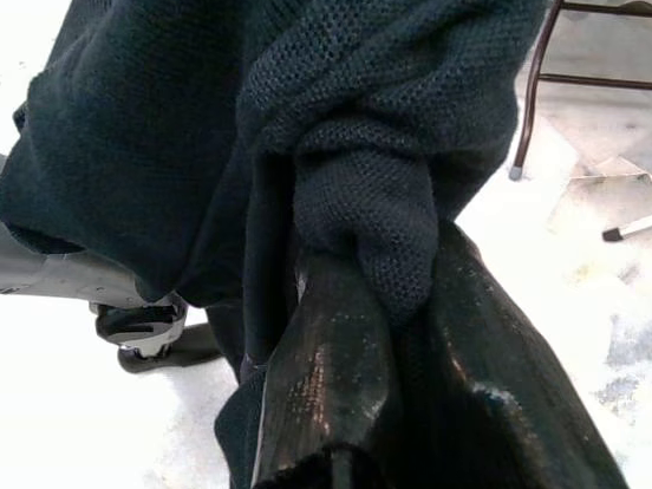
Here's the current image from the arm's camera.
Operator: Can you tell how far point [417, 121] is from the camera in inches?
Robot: It's 2.5 in away.
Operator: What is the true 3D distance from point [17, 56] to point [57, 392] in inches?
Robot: I'd say 26.4 in.
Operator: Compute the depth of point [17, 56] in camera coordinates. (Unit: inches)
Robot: Around 37.6 in.
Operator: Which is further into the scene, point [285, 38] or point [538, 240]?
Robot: Point [538, 240], it's more distant.
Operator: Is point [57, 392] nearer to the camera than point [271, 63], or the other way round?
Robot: Point [271, 63], by the look of it.
